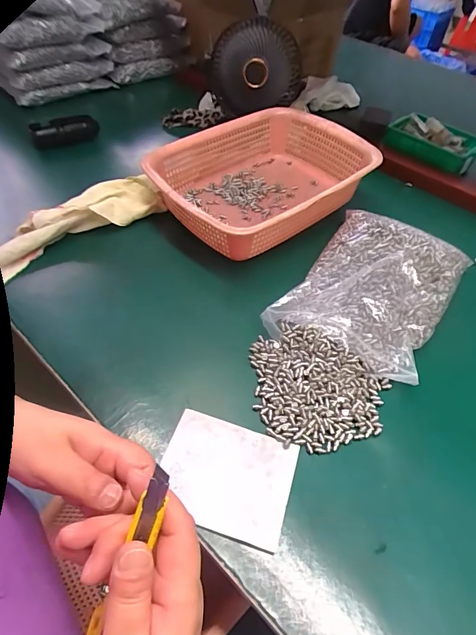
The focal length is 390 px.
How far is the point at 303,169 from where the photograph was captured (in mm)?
657

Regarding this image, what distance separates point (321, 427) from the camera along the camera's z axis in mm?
363

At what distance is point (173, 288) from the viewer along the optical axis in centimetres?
50.7

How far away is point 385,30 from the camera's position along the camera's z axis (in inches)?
84.23

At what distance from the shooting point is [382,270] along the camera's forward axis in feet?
1.488

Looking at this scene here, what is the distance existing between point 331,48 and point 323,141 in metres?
0.504

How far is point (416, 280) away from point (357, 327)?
0.087 meters

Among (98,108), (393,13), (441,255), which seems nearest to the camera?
(441,255)

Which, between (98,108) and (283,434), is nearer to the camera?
(283,434)

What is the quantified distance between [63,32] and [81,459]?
86.4cm

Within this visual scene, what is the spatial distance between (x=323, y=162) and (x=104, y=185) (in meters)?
0.347

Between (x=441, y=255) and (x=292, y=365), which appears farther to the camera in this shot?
(x=441, y=255)

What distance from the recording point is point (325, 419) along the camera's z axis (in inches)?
14.45

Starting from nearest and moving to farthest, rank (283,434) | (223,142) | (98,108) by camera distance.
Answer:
(283,434), (223,142), (98,108)

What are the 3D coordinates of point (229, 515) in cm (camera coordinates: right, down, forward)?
(-0.6, 15.6, 30.8)

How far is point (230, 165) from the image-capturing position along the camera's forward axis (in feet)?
2.115

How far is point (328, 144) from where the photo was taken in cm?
61.6

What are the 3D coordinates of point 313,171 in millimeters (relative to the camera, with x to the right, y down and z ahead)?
(125, -241, 645)

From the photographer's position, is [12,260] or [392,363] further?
[12,260]

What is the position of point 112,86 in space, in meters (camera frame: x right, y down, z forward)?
(-0.284, -0.521, 0.884)

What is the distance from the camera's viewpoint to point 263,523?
30.5 centimetres

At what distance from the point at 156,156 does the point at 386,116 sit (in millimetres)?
489
